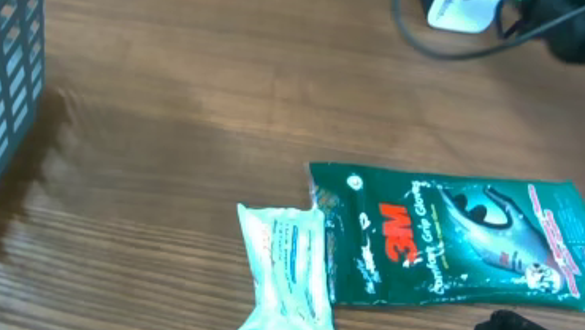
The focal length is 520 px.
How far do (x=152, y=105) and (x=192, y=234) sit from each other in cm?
14.7

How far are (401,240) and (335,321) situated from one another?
9.8 centimetres

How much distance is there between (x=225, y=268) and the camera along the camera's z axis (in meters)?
0.427

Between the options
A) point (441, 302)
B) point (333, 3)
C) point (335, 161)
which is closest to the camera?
point (441, 302)

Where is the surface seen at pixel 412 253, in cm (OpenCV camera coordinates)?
(10.4, 7.7, 46.8)

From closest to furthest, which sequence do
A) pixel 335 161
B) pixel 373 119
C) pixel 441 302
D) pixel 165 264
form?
1. pixel 165 264
2. pixel 441 302
3. pixel 335 161
4. pixel 373 119

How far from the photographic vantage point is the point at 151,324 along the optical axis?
0.385 meters

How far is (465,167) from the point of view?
0.564 metres

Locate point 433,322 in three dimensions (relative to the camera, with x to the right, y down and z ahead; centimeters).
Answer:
(11.8, 13.3, 45.1)

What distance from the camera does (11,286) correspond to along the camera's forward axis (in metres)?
0.372

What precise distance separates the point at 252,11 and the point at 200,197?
0.898 ft

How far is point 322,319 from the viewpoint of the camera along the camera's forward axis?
39.9 centimetres

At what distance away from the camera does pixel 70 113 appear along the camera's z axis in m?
0.472

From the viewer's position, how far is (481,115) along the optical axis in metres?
0.619

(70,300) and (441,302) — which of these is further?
(441,302)

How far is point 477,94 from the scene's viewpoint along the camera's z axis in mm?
638

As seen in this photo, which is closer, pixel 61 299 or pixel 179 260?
pixel 61 299

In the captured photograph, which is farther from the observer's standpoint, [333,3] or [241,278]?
[333,3]

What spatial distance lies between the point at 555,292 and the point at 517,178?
5.38 inches

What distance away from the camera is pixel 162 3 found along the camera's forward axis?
1.940ft

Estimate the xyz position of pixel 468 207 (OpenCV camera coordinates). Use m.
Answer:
(0.167, 0.040, 0.515)

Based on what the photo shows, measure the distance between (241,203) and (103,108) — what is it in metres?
0.166

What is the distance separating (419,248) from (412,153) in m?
0.121
